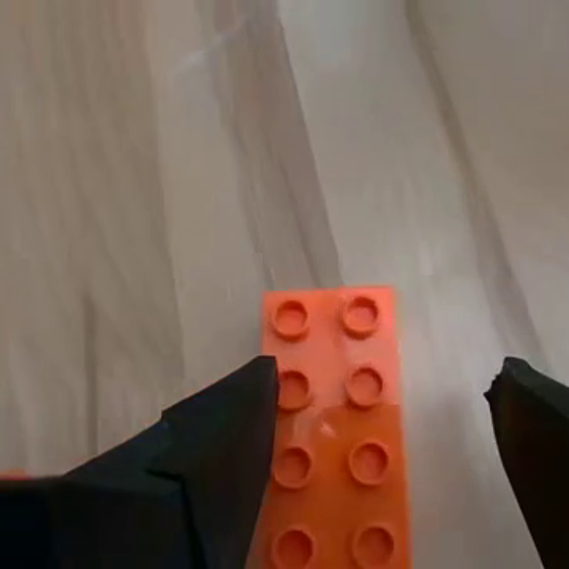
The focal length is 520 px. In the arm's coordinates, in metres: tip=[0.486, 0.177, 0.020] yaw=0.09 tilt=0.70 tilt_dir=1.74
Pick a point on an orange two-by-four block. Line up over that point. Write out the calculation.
Orange two-by-four block: at (332, 523)
Where the gripper would land: (389, 375)
Error right in the picture ≈ -0.012 m
Error up in the picture ≈ -0.029 m
Picture right, in the arm's axes = (cos(yaw), sin(yaw)) = (cos(0.09), sin(0.09)) = (0.996, 0.090)
Picture up, in the arm's axes = (-sin(yaw), cos(yaw)) = (-0.090, 0.996)
Move = error right × picture right + error up × picture up = -0.012 × (0.996, 0.090) + (-0.029) × (-0.090, 0.996) = (-0.009, -0.030) m
New position = tip + move = (0.486, 0.177) + (-0.009, -0.030) = (0.477, 0.147) m
Distance to move = √((-0.009)² + (-0.030)²) = 0.031 m
Already lined up (within 0.02 m)? 0.031 ≥ 0.02, so no
